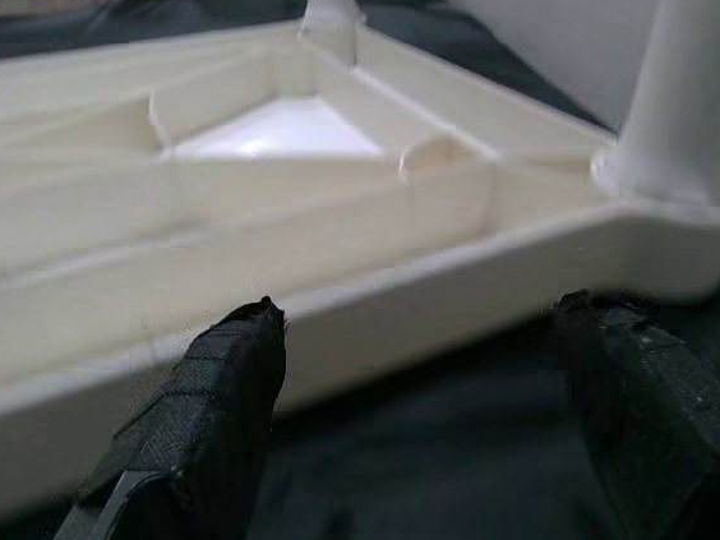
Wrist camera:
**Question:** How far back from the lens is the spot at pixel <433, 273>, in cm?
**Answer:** 14.7 centimeters

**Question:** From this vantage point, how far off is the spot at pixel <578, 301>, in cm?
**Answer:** 9.1 centimeters

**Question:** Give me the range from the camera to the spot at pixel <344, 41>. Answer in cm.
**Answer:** 40.6 centimeters

